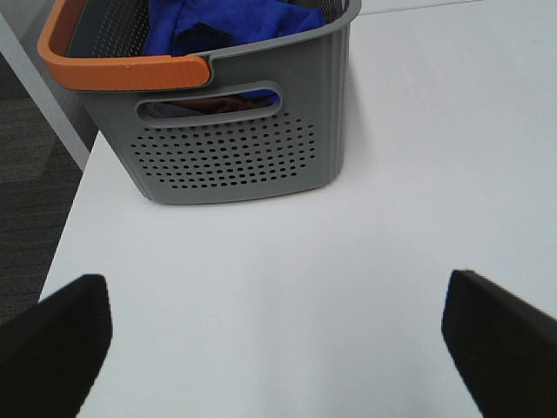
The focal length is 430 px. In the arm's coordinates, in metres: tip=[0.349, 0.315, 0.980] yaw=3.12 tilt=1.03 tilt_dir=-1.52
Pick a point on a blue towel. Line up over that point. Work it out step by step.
Blue towel: pixel (227, 26)
Where the gripper would land: below the picture
Error right in the picture ≈ -0.069 m
Error up in the picture ≈ 0.383 m
Picture right, in the arm's axes = (cos(yaw), sin(yaw)) = (cos(3.12), sin(3.12)) = (-1.000, 0.022)
Picture up, in the arm's axes = (-sin(yaw), cos(yaw)) = (-0.022, -1.000)
Move = error right × picture right + error up × picture up = -0.069 × (-1.000, 0.022) + 0.383 × (-0.022, -1.000) = (0.061, -0.385) m
New position = tip + move = (0.349, 0.315) + (0.061, -0.385) = (0.410, -0.070) m
Length of the move = √(0.061² + (-0.385)²) = 0.390 m
Lined up before moving (within 0.02 m)? 0.390 ≥ 0.02, so no
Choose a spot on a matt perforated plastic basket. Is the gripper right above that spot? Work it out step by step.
Matt perforated plastic basket: pixel (231, 148)
Where the gripper would land: below the picture
Error right in the picture ≈ -0.059 m
Error up in the picture ≈ 0.222 m
Picture right, in the arm's axes = (cos(yaw), sin(yaw)) = (cos(3.12), sin(3.12)) = (-1.000, 0.022)
Picture up, in the arm's axes = (-sin(yaw), cos(yaw)) = (-0.022, -1.000)
Move = error right × picture right + error up × picture up = -0.059 × (-1.000, 0.022) + 0.222 × (-0.022, -1.000) = (0.054, -0.223) m
New position = tip + move = (0.349, 0.315) + (0.054, -0.223) = (0.403, 0.092) m
Length of the move = √(0.054² + (-0.223)²) = 0.229 m
Lined up (within 0.02 m)? 0.229 ≥ 0.02, so no
